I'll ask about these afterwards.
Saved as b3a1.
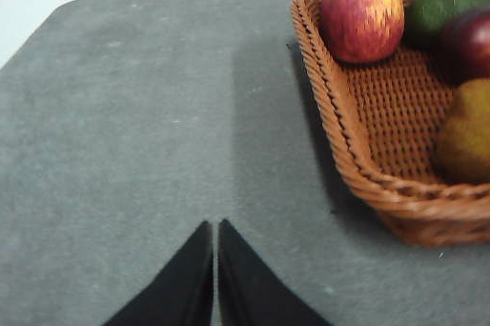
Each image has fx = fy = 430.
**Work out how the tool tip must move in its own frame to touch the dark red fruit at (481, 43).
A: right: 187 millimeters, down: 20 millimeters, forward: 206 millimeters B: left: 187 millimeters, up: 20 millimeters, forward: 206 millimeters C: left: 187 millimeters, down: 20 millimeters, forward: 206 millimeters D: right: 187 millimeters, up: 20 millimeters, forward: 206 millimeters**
D

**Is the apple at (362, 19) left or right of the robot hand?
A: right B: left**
A

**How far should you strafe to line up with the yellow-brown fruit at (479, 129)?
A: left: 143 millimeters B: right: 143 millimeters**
B

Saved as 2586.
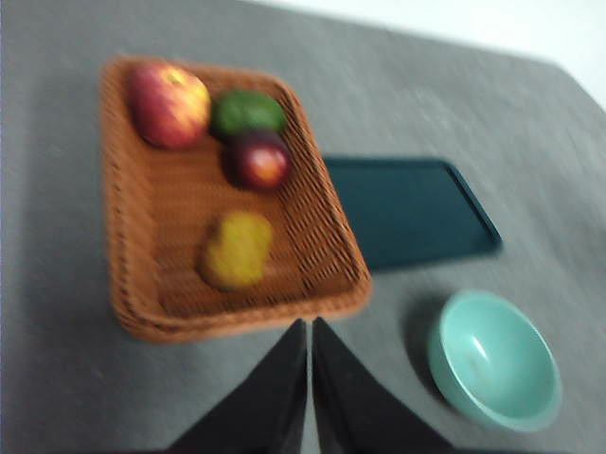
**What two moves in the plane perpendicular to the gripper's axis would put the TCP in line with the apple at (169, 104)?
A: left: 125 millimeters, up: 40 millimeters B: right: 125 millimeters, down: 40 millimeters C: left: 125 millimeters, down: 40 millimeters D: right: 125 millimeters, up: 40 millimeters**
A

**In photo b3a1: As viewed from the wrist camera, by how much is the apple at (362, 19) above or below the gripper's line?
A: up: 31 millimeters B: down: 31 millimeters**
A

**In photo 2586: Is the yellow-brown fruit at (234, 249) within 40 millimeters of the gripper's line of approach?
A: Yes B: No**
B

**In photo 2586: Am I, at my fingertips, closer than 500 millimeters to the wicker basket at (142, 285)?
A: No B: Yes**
B

